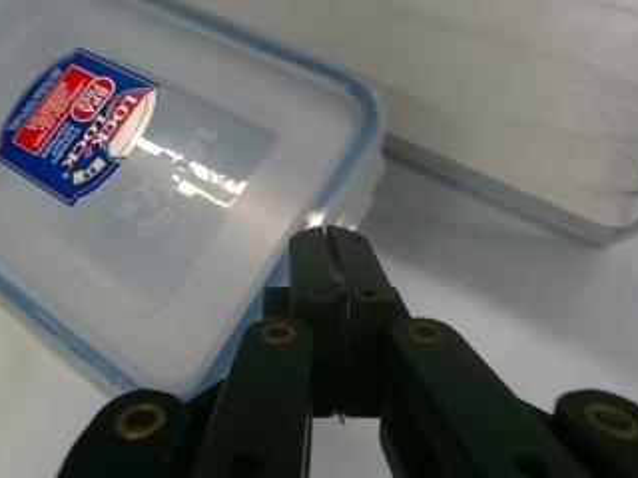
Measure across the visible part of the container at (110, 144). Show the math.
Physical span: about 12.0 cm
Opposite edges: (0, 293), (222, 25)
Span in pixels = sqrt((222 - 0)^2 + (293 - 25)^2) = 348 px
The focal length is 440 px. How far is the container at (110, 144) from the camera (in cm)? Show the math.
Depth = focal length * physical span / span in pixels = 440 * 12.0 / 348 = 15.2 cm
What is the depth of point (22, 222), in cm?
14.5
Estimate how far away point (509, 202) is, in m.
0.19
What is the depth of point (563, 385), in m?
0.17
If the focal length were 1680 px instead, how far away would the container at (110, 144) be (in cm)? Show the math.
Depth = focal length * physical span / span in pixels = 1680 * 12.0 / 348 = 57.9 cm
